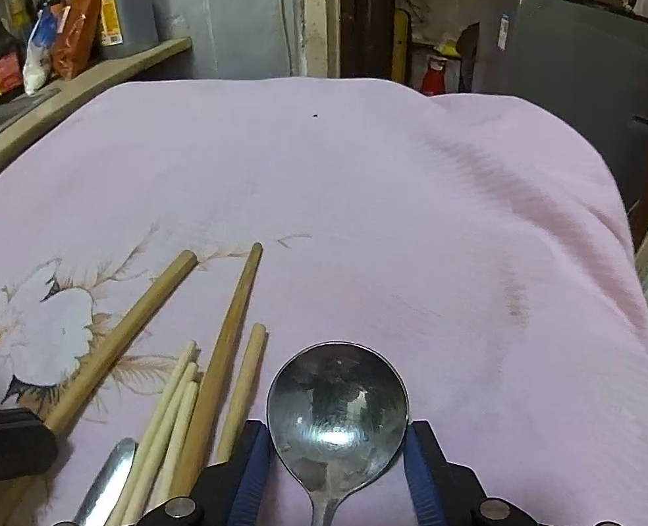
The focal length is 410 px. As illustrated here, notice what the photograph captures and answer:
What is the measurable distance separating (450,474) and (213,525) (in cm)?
5.6

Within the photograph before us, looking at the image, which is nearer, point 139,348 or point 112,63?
point 139,348

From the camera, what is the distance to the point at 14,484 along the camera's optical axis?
3.91 inches

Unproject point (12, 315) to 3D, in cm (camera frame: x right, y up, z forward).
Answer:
(-15.5, -1.9, 15.7)

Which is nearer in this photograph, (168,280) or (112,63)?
(168,280)

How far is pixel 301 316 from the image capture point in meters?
0.15

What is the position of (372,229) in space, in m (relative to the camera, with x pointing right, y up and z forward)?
(0.022, 0.016, 0.184)

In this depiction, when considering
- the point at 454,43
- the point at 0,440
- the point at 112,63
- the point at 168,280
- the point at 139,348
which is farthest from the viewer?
the point at 454,43

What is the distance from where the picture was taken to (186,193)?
0.21 metres

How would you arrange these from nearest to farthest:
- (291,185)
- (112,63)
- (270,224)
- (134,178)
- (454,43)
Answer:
(270,224), (291,185), (134,178), (112,63), (454,43)

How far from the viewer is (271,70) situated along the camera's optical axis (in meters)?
0.65

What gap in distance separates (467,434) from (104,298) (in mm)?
156

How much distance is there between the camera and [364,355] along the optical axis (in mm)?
121

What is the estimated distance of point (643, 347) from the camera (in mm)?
133

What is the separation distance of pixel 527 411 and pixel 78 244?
22.3 cm

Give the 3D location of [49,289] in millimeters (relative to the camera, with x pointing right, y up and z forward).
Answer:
(-136, -8, 168)

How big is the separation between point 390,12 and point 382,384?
146.9 centimetres

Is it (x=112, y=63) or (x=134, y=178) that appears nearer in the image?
(x=134, y=178)

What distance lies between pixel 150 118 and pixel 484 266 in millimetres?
276

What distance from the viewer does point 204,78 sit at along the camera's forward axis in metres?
0.68

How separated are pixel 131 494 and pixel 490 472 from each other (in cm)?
11.3

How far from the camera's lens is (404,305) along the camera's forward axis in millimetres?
152

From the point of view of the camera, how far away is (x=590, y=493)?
91mm
